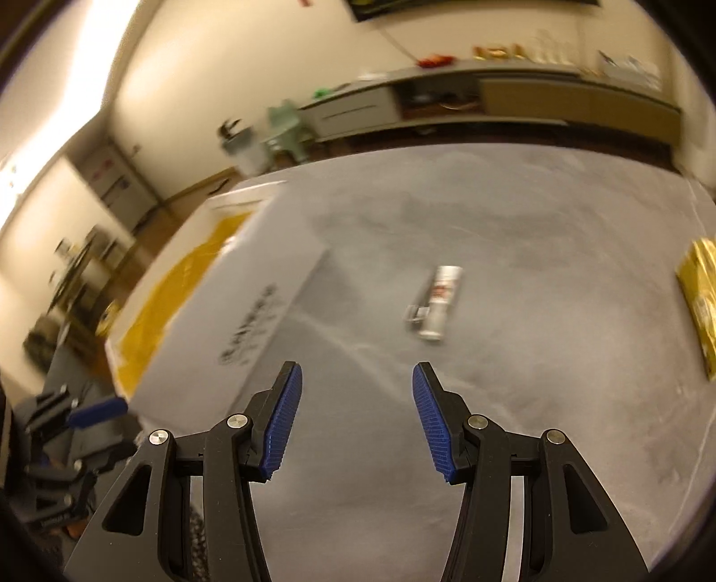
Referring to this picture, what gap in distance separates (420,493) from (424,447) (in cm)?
3.9

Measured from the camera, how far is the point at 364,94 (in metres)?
1.239

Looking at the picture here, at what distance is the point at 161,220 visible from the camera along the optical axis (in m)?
3.353

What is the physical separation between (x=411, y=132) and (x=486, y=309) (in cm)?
173.2

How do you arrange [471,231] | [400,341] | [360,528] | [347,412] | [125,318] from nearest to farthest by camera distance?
[360,528], [347,412], [400,341], [471,231], [125,318]

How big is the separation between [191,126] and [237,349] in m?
3.346

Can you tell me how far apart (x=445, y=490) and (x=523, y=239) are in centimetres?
26.0

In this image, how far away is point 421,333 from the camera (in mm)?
248

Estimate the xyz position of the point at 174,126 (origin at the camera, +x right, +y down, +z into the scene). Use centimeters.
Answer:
(-220.6, -208.7, 237.0)

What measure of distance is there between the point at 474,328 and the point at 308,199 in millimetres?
401

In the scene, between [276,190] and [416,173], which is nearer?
[276,190]

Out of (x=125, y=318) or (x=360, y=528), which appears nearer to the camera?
(x=360, y=528)

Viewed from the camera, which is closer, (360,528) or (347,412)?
(360,528)

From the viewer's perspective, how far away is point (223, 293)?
10.00 inches

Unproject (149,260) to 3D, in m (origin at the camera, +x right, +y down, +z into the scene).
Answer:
(-2.304, -0.402, 2.467)

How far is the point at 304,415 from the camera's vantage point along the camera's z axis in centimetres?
24.6

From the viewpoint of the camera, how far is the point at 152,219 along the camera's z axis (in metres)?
3.925

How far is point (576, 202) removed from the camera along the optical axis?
0.832ft

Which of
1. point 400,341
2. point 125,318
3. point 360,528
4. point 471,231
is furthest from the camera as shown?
point 125,318

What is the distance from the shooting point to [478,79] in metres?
0.898

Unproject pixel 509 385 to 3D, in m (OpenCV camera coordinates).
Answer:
(0.124, 0.072, 0.188)

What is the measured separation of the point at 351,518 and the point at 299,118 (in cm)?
225.8

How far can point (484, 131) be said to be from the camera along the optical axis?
1220 mm
